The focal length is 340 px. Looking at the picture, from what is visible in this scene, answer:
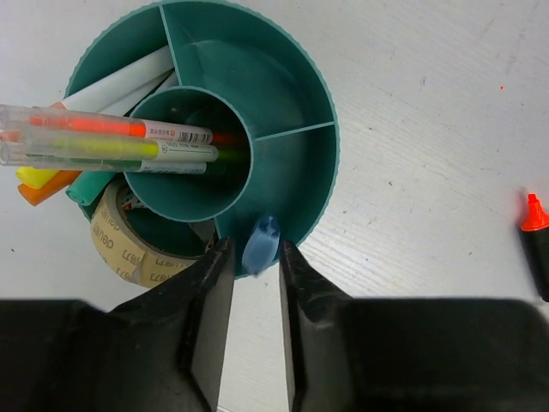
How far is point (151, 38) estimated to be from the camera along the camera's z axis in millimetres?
189

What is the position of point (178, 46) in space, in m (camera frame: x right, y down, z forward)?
(-0.048, -0.087, 0.179)

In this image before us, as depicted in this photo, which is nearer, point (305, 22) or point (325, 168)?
point (325, 168)

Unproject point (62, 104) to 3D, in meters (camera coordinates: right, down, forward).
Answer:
(-0.101, -0.051, 0.163)

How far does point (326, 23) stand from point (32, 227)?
0.973ft

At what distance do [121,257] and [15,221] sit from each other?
208 millimetres

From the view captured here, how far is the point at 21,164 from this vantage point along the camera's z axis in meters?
0.115

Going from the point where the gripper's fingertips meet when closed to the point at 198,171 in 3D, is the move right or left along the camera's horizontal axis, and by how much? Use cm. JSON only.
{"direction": "left", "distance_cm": 3.4}

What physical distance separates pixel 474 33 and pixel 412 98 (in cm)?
6.2

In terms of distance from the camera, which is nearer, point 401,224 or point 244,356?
point 401,224

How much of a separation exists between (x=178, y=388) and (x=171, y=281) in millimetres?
35

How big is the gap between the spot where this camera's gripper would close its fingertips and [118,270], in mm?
64

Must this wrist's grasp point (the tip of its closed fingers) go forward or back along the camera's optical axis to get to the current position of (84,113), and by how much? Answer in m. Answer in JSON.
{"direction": "back", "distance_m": 0.020}

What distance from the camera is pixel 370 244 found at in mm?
286

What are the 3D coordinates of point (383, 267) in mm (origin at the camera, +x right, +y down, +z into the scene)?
(100, 50, 291)

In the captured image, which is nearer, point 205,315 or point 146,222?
point 205,315

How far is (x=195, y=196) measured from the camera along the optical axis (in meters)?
0.188

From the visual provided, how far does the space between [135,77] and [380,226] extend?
21.3cm

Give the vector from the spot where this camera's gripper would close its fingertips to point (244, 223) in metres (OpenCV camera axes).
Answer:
(-0.009, -0.008, 0.065)

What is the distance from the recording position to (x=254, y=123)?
24.0 cm

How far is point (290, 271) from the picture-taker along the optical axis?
0.103 metres

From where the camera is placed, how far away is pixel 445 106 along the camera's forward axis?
25.9 centimetres

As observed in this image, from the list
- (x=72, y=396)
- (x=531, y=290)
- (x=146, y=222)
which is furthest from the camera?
(x=531, y=290)

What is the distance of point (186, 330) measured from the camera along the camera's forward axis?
6.2 centimetres

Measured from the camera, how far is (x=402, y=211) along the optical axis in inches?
10.99

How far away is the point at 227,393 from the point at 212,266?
0.895 ft

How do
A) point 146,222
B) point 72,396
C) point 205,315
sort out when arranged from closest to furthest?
point 72,396, point 205,315, point 146,222
